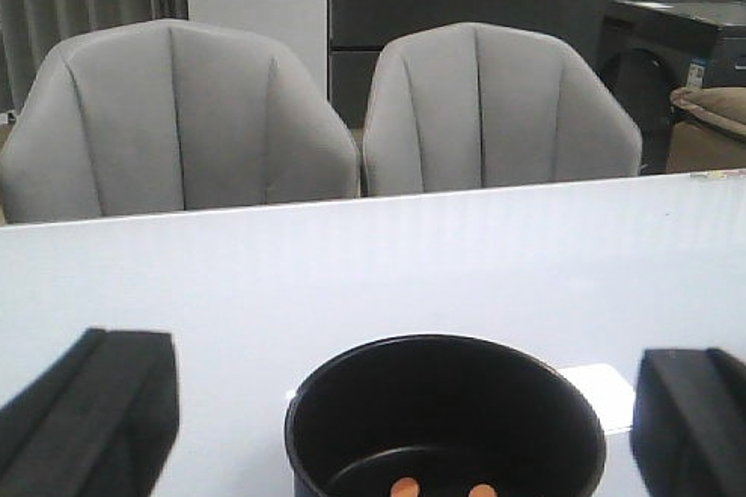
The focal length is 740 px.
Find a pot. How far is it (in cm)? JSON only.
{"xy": [451, 411], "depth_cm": 48.5}
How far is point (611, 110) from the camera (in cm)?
123.4
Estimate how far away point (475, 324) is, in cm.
66.6
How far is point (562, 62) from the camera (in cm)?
127.7
